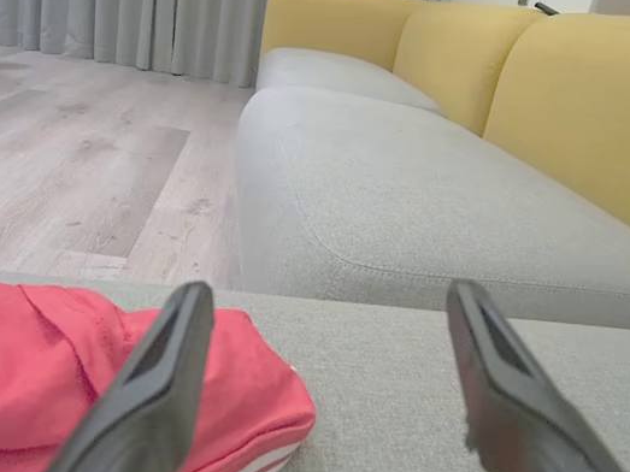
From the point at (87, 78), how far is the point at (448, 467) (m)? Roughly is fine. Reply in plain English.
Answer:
The Euclidean distance from the point at (87, 78) to the point at (448, 467) measures 3.0 m.
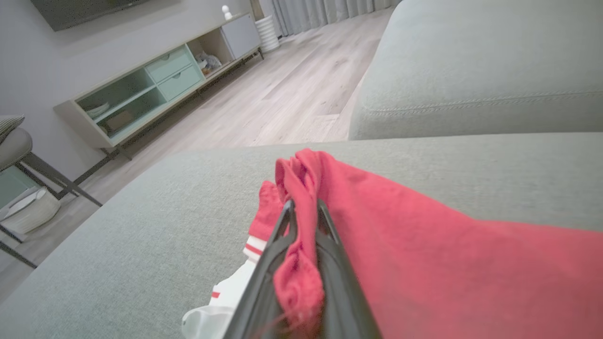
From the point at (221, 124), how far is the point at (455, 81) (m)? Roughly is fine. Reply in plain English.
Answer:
The Euclidean distance from the point at (221, 124) to the point at (455, 81) measures 1.5 m.
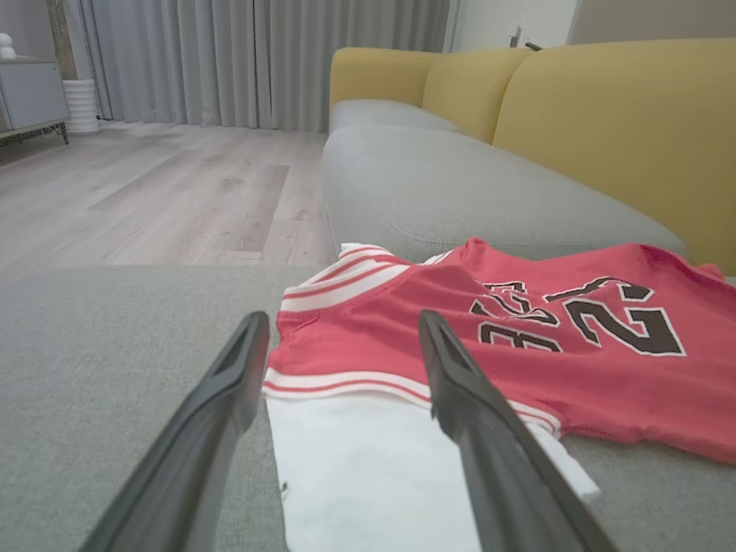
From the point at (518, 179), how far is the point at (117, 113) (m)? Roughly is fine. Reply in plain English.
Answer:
The Euclidean distance from the point at (518, 179) to the point at (117, 113) measures 3.6 m.
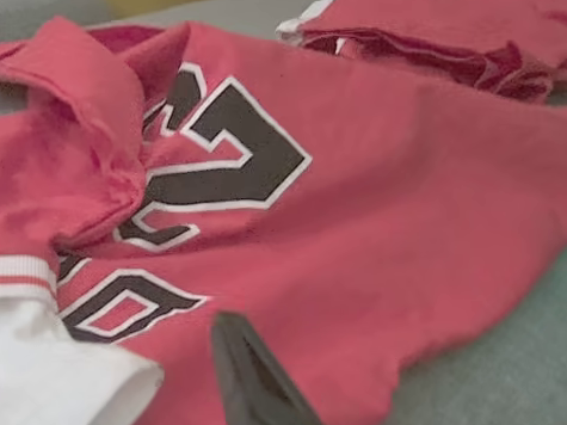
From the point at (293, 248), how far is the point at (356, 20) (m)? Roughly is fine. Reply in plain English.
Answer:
The Euclidean distance from the point at (293, 248) to the point at (356, 20) measures 0.2 m.
